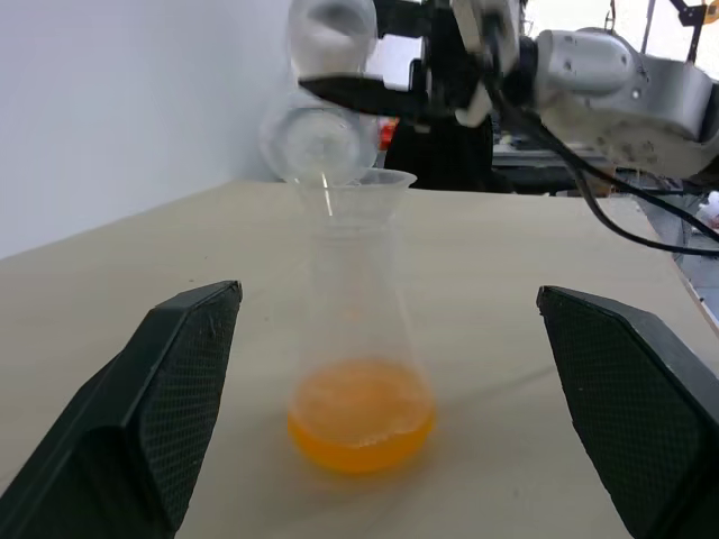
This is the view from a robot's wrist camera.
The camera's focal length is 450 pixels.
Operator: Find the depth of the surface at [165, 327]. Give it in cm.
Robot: approx. 7.1 centimetres
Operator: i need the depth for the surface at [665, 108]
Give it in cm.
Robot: approx. 27.0 centimetres
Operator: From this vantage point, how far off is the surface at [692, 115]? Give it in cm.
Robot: approx. 27.3 centimetres
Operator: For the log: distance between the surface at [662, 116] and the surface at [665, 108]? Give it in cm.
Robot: approx. 0.5 centimetres
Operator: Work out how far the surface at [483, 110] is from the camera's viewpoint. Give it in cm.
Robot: approx. 26.6 centimetres
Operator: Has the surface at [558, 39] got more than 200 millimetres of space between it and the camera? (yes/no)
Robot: yes
